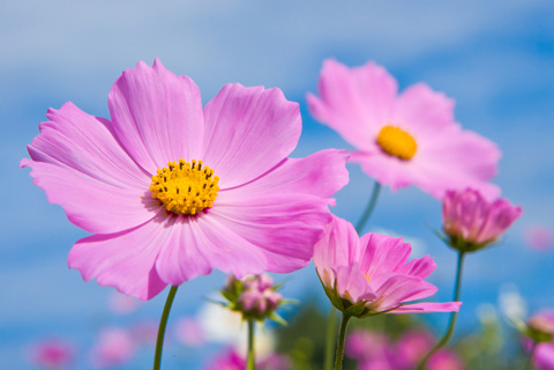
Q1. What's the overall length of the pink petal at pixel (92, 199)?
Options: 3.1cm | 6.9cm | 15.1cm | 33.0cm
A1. 3.1cm

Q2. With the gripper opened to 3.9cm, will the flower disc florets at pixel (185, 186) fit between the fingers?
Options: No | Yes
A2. Yes

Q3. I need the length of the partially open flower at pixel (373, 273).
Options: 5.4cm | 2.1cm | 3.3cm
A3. 3.3cm

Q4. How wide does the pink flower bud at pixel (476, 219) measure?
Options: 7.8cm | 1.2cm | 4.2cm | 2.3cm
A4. 2.3cm

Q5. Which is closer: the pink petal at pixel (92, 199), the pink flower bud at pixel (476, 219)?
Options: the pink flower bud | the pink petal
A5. the pink petal

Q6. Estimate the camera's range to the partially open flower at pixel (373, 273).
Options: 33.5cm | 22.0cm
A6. 22.0cm

